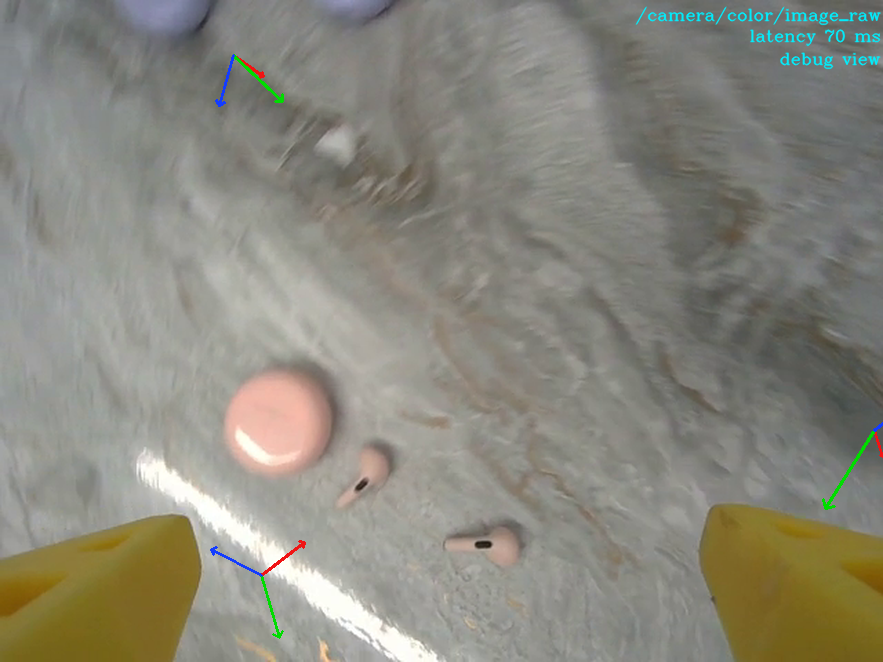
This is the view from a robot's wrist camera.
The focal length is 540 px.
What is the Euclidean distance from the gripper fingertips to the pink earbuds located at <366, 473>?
15.5 cm.
